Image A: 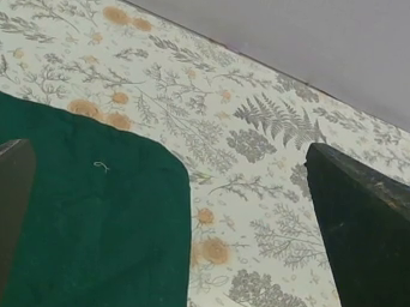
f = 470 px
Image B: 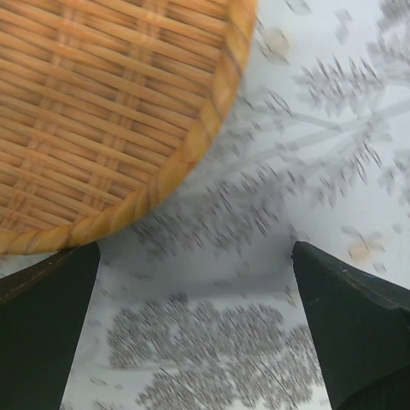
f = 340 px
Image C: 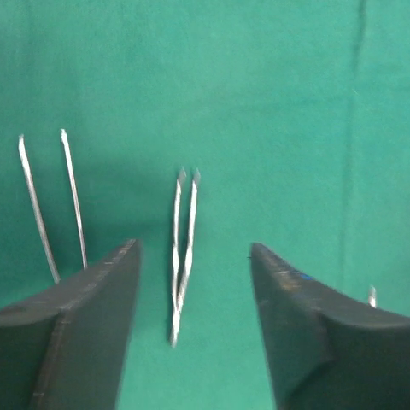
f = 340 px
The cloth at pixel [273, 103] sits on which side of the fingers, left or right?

right

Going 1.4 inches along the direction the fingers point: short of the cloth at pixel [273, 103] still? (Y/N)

Y

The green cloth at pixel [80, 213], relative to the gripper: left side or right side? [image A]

left

